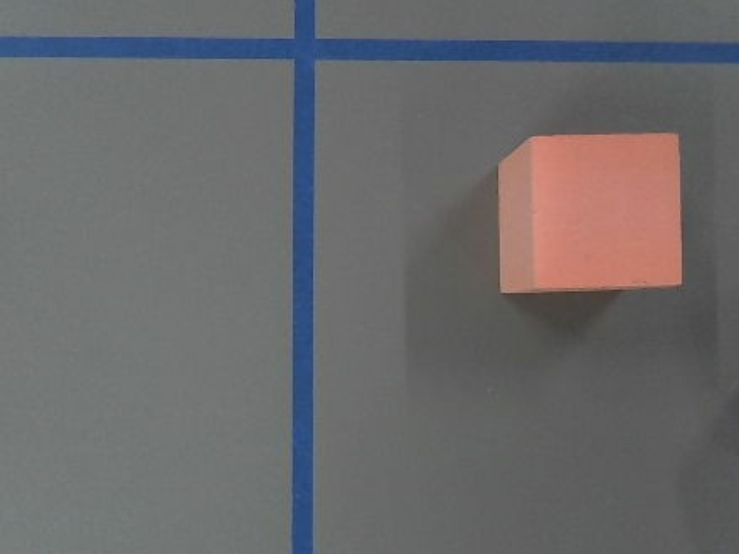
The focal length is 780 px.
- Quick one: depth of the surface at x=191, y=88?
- 37.1 centimetres
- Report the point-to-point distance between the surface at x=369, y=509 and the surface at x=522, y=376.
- 9.7 centimetres
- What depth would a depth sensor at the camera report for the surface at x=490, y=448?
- 37.6 centimetres
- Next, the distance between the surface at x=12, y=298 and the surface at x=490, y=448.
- 23.9 centimetres
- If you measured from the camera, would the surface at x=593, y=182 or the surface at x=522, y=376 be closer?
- the surface at x=593, y=182
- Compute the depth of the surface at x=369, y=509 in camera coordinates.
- 37.2 centimetres
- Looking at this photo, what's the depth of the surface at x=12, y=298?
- 36.3 centimetres
